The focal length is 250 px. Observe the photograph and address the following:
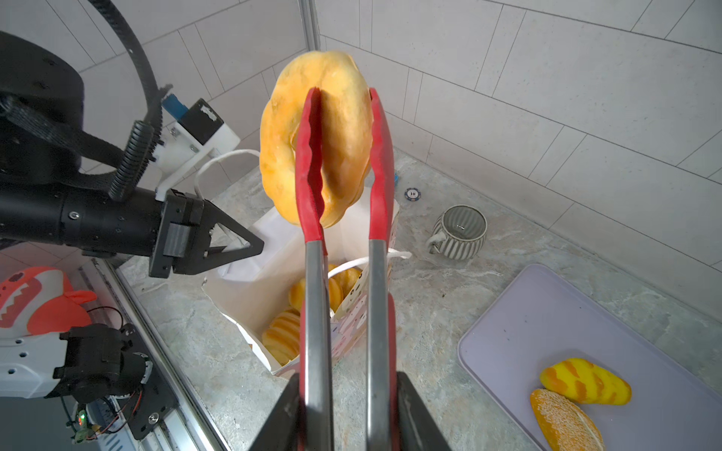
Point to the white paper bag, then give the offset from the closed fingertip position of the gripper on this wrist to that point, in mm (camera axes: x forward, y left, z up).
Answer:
[250,288], offset (226, 121, -3)

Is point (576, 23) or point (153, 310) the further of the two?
point (153, 310)

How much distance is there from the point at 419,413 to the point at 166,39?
0.713 m

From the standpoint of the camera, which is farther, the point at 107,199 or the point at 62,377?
the point at 62,377

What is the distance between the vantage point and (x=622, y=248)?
1.670 feet

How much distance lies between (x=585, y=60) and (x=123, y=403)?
2.992 ft

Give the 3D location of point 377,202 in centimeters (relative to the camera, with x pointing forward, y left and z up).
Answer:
(9.7, -1.1, 1.4)

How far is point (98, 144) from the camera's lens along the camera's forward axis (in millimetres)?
174

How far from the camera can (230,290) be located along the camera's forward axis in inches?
11.67

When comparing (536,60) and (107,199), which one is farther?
(536,60)

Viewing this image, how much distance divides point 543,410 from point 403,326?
230 millimetres

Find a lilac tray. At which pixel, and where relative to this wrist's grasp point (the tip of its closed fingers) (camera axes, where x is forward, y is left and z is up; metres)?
[547,312], offset (0.383, -0.379, -0.071)

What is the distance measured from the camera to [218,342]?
49.1 centimetres

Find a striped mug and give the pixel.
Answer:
(461, 232)

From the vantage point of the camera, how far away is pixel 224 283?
0.291 meters

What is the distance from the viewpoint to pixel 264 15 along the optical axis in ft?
1.974

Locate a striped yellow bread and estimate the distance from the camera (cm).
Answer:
[586, 380], 38.7 cm

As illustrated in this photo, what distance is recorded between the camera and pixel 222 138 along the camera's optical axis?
0.239 metres

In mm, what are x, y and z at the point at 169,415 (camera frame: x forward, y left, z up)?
(432, 305, -273)

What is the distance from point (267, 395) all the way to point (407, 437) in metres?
0.451

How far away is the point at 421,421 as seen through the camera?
0.068 metres

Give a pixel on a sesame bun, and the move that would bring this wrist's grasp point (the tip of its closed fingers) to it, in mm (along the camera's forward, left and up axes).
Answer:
(562, 419), offset (262, -306, -181)

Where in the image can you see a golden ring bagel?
(281, 149)
